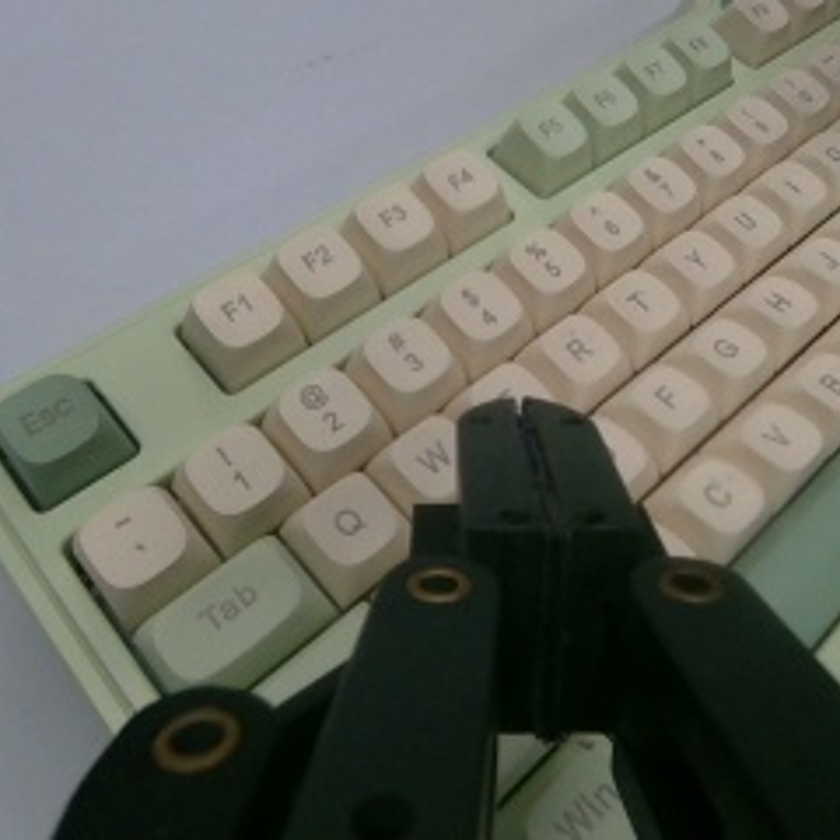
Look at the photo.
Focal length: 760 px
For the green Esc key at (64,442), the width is 0.018 m.
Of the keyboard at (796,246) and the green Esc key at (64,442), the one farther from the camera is the keyboard.
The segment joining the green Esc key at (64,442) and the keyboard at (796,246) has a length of 0.161 m.
